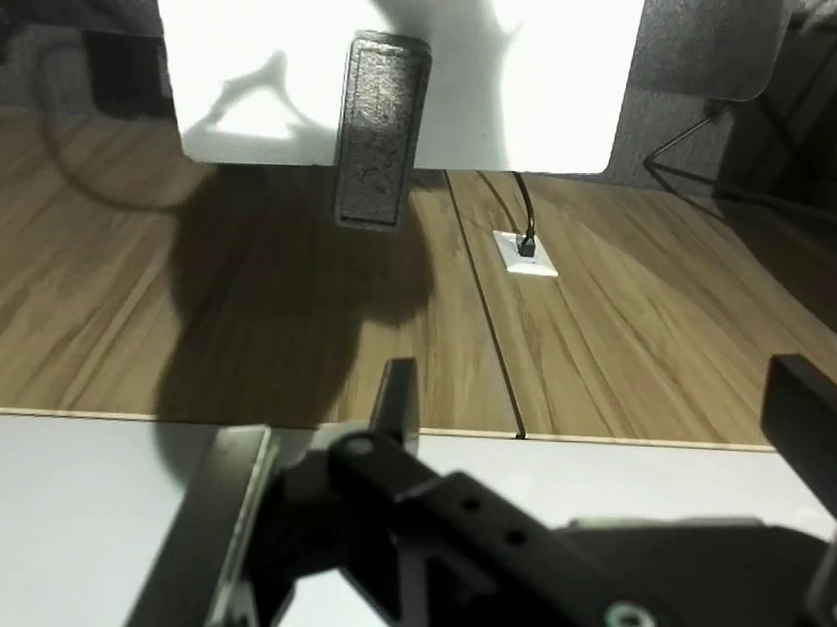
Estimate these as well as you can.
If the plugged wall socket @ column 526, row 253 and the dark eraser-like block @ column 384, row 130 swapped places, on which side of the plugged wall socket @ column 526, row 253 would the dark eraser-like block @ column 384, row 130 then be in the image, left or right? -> Right.
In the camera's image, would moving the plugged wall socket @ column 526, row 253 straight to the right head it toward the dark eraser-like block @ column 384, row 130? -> No.
